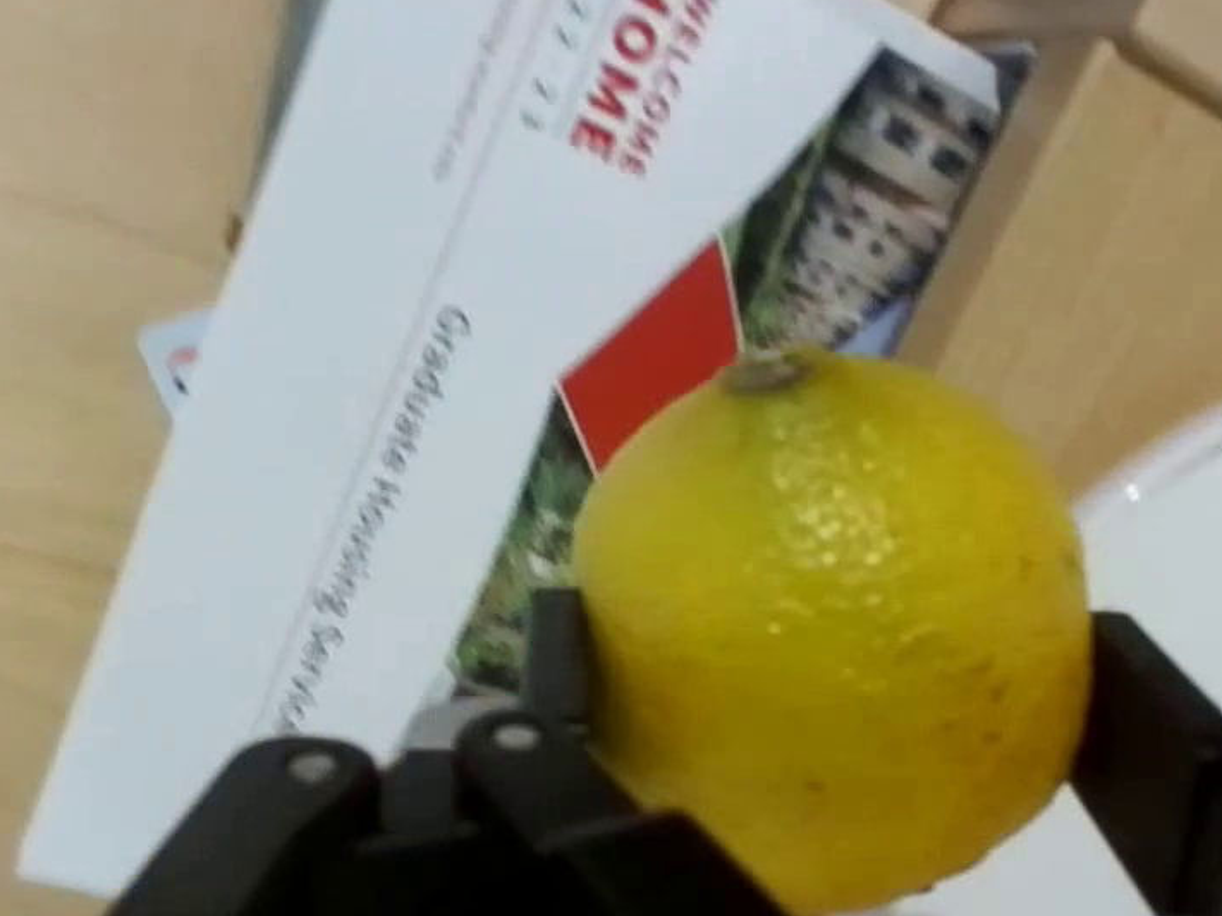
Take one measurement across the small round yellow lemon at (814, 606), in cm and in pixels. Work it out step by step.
Physical span ~ 6.8 cm
Edges: (613, 456), (1057, 788)
Span in the image = sqrt((1057 - 613)**2 + (788 - 456)**2) = 554 px
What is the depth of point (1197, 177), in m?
0.241
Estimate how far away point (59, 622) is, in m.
0.244
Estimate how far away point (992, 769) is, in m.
0.145
